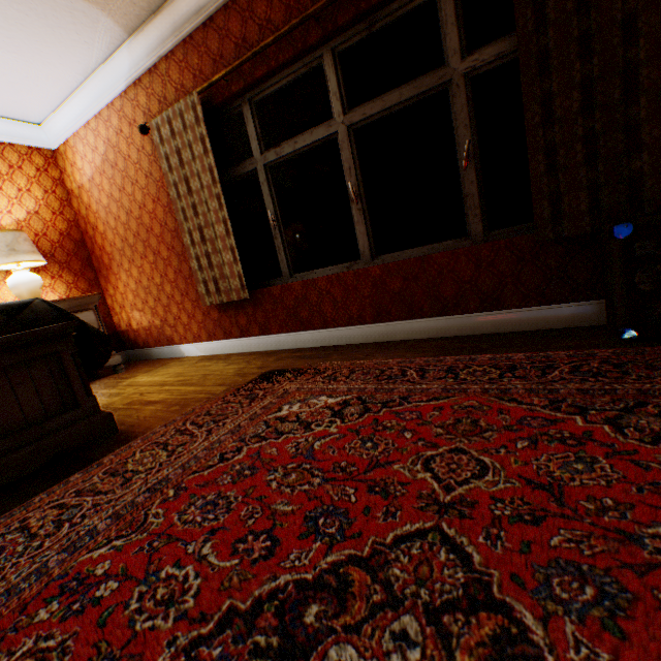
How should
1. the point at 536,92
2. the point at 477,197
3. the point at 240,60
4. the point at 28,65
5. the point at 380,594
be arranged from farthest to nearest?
the point at 28,65 > the point at 240,60 > the point at 477,197 > the point at 536,92 > the point at 380,594

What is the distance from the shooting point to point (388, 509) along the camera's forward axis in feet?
3.13

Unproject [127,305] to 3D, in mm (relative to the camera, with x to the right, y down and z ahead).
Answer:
(-2797, -349, 4555)

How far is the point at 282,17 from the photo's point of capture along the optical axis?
2.53 meters

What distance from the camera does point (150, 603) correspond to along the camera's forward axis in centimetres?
81

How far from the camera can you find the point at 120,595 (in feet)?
2.79

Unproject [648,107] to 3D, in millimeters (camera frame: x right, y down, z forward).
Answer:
(1623, -1138, 1689)

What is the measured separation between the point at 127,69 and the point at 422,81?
3019mm

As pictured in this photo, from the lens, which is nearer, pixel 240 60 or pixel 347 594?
pixel 347 594

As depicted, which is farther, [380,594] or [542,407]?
[542,407]

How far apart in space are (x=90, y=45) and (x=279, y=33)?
2.06 meters

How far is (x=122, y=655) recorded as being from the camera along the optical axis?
27.7 inches

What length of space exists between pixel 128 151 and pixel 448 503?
4.57m

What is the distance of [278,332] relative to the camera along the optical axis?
3.41 metres

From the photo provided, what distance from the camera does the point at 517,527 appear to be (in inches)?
31.8

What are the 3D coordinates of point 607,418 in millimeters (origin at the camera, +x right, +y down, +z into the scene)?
(955, 304, 1138)

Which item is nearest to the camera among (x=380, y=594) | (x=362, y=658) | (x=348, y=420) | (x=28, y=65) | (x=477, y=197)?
(x=362, y=658)

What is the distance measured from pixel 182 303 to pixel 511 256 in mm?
3501

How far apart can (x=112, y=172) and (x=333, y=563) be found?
477 cm

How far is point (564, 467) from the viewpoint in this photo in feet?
3.11

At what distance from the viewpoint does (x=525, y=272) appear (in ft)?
7.34

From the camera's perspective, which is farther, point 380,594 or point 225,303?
point 225,303

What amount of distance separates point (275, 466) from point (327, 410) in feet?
1.51
